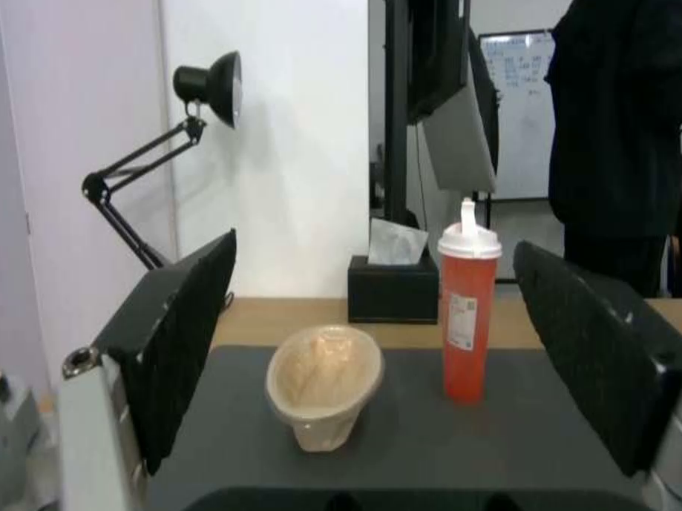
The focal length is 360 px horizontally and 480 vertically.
* **the surface at (498, 135) to the surface at (421, 35) straight line:** 1249 millimeters
* **the surface at (531, 45) z distance from camera:** 2501 millimeters
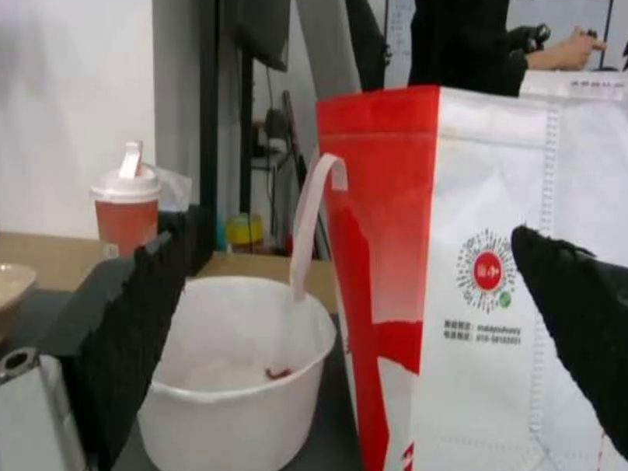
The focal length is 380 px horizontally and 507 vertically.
* **the surface at (329, 5) to the surface at (317, 36) straight line:** 232 millimeters
* **the surface at (318, 270) z distance from camera:** 867 millimeters
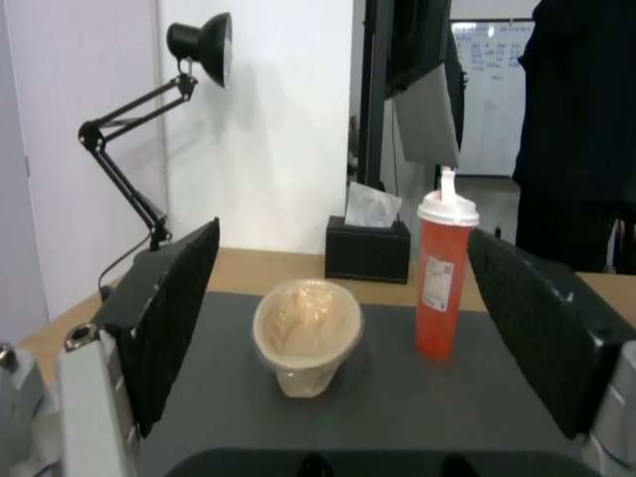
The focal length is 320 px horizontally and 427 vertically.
* **the surface at (532, 269) to the surface at (377, 298) straight line:** 617 millimeters
* **the surface at (256, 338) z distance from camera:** 414 millimeters
